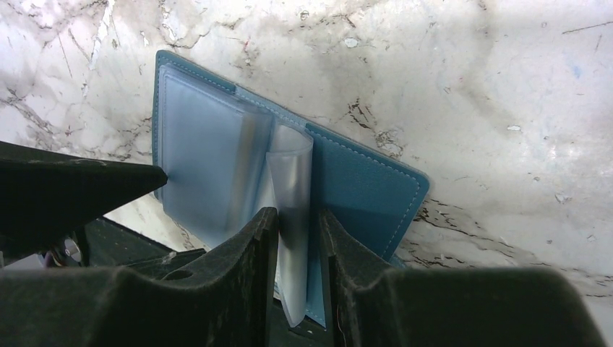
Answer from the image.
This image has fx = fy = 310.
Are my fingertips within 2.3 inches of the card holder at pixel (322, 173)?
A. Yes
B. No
A. Yes
